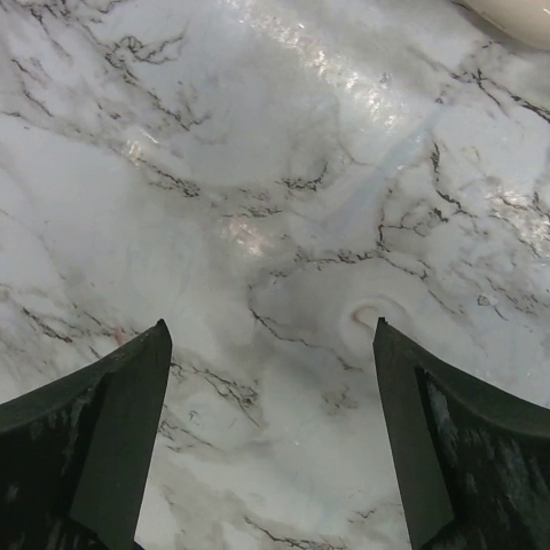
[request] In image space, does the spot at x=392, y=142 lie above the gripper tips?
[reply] yes
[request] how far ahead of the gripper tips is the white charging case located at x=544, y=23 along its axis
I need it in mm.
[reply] 63 mm
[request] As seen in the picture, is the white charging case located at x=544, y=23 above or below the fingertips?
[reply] above
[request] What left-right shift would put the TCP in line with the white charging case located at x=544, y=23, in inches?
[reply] right by 3.3 in
